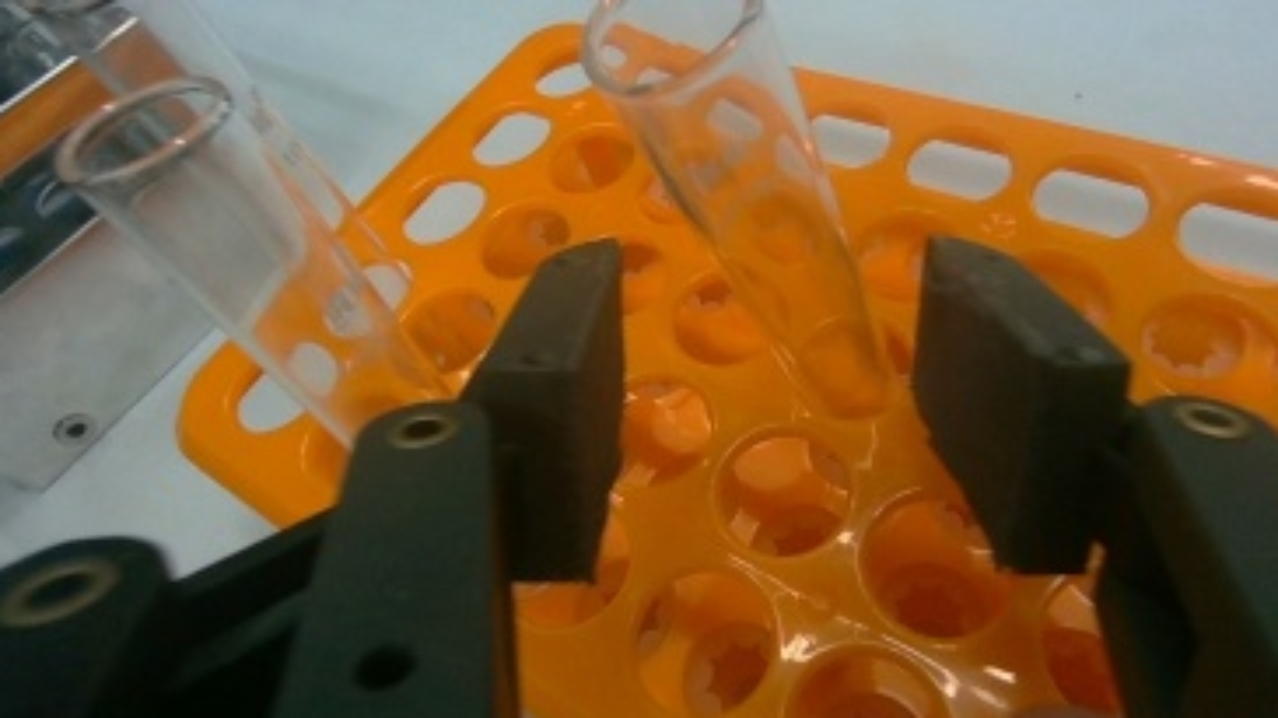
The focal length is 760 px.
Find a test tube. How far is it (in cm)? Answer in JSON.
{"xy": [169, 166], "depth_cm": 6.4}
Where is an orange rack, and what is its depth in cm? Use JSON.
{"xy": [803, 600], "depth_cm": 9.7}
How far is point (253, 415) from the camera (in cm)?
13.6
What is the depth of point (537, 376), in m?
0.07
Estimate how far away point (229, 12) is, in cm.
32.3
